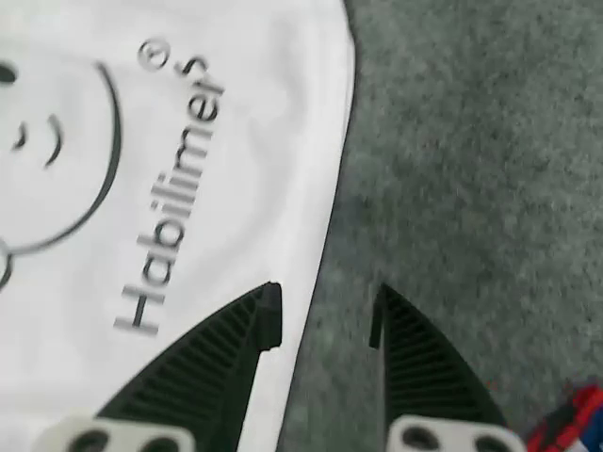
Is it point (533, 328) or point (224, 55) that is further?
point (533, 328)

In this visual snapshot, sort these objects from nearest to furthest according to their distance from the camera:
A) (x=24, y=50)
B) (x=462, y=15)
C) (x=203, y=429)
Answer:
(x=203, y=429)
(x=24, y=50)
(x=462, y=15)

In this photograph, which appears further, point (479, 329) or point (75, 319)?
point (479, 329)

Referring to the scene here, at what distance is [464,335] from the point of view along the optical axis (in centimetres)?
21.3

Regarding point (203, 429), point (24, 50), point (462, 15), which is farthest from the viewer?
point (462, 15)

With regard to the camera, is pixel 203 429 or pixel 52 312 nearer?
pixel 203 429

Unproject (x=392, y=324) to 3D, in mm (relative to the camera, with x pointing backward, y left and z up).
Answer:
(-109, -21, -25)

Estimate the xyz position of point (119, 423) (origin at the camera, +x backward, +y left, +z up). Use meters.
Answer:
(-0.075, 0.034, -0.035)

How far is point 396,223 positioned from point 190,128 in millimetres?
105

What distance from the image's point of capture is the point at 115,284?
18.4 centimetres

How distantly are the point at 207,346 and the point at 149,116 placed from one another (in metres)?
0.124

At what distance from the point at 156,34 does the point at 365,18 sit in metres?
0.095

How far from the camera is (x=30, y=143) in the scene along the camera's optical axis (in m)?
0.179

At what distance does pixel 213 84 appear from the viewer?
190 mm

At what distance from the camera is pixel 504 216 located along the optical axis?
21.5 centimetres

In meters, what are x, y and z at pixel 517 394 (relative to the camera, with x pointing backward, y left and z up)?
(-0.218, -0.105, -0.085)

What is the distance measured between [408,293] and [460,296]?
1.07 inches

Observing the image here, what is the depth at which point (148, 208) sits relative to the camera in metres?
0.187

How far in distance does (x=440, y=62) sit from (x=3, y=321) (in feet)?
0.746

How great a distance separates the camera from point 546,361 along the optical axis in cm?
22.1

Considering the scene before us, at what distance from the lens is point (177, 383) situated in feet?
0.292

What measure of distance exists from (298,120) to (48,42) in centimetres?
11.0

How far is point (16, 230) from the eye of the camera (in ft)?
0.583
